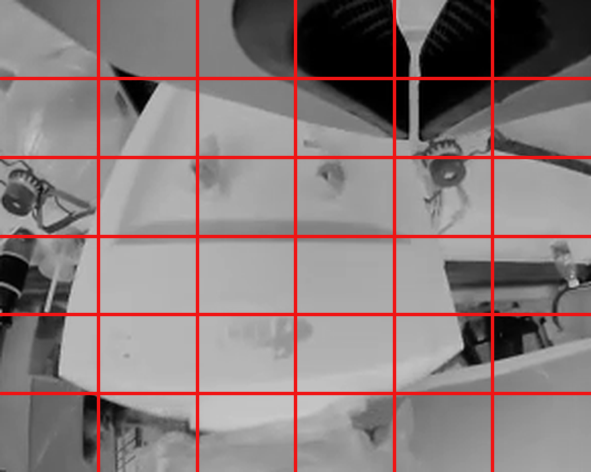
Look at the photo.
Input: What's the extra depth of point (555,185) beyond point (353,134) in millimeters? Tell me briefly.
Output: Looks like 481 mm.
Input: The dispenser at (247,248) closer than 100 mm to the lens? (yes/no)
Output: no
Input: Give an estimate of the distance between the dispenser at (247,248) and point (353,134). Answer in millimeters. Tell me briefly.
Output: Looks like 232 mm.
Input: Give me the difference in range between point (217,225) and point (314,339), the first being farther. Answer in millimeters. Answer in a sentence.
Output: I'd say 103 mm.
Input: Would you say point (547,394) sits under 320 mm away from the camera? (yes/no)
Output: no
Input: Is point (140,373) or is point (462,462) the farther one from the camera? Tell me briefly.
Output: Point (462,462), by depth.
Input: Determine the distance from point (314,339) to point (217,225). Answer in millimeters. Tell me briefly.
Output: 156 mm
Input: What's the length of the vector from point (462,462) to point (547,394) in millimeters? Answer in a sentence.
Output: My estimate is 454 mm.
